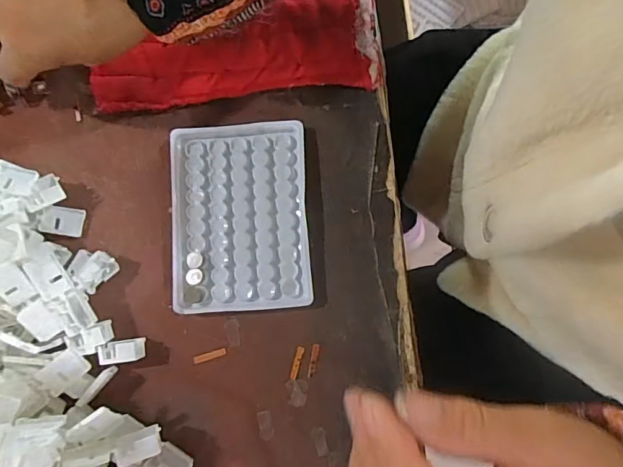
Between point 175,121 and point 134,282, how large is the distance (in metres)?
0.120

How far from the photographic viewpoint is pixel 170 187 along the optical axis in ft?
1.106

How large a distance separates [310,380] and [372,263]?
8.9 centimetres

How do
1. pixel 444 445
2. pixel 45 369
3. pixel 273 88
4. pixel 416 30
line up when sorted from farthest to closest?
pixel 416 30, pixel 273 88, pixel 45 369, pixel 444 445

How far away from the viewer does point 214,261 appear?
12.79 inches

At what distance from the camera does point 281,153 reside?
33.3cm

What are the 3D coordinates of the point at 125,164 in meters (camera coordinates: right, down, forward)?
(-0.136, -0.051, 0.347)

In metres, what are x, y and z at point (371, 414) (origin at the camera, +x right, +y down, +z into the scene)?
(0.022, 0.066, 0.169)

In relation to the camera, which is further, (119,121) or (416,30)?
(416,30)

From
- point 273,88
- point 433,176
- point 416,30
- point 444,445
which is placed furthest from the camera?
point 416,30

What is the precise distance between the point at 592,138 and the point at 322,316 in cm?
19.2

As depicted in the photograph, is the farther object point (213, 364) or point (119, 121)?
point (119, 121)

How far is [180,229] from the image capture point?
1.083 feet

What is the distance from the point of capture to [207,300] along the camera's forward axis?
0.320 meters

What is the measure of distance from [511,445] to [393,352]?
14.6cm

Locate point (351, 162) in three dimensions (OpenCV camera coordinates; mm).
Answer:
(29, -51, 331)

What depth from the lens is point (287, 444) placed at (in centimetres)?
30.5

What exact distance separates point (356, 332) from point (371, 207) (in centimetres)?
8.7

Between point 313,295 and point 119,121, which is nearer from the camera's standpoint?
point 313,295

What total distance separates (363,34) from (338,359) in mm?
235

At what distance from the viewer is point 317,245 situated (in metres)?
0.323

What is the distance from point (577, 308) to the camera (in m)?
0.238

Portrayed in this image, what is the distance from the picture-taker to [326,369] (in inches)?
12.22
